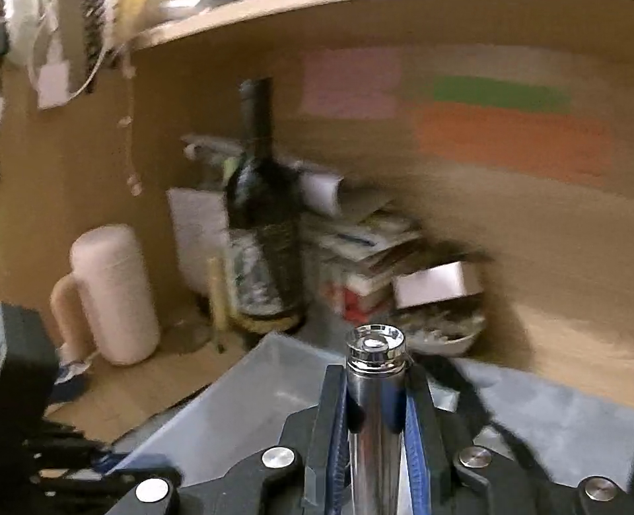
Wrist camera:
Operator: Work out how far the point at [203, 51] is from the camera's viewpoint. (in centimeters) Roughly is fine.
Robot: 43 cm or so.
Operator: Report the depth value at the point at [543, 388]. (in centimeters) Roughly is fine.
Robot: The camera is 32 cm from the point at [543, 388].
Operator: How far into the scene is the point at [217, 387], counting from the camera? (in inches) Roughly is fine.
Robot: Roughly 10 in.
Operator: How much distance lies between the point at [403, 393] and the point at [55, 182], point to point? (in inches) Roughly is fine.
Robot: 16 in
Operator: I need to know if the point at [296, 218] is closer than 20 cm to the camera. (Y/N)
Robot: N
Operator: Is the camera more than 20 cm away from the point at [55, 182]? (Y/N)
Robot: Y
